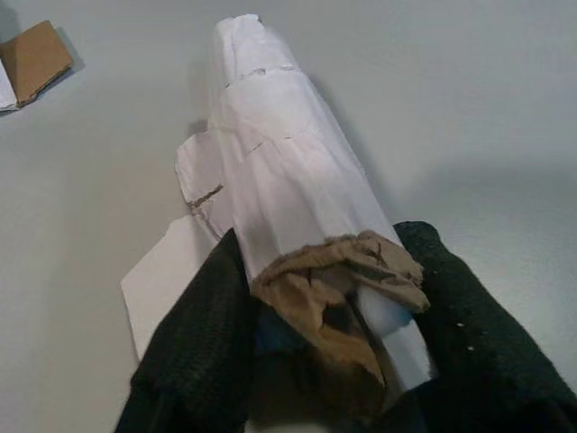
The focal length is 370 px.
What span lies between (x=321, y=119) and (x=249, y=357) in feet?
0.209

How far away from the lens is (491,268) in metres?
0.100

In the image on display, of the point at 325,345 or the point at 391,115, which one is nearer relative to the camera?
the point at 325,345

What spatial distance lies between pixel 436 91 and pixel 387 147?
3.2 cm

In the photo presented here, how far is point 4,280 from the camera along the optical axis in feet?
0.354

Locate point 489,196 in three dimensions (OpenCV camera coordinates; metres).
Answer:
(0.060, -0.006, 0.110)

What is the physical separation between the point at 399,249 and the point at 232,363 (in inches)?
1.42

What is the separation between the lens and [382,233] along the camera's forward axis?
0.244ft

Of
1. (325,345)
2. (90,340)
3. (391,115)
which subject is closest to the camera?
(325,345)

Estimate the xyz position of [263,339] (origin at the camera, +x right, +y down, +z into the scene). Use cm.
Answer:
(-0.6, 2.6, 7.6)

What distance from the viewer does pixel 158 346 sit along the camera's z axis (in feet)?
0.198

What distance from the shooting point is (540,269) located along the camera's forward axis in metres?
0.098

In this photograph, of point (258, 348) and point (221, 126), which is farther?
point (221, 126)

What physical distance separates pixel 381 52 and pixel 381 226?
9.9 cm

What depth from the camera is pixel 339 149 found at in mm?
94

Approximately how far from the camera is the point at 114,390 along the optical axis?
0.292ft

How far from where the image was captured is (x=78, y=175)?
0.129 m

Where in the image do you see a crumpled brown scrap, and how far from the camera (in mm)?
(334, 280), 66 mm
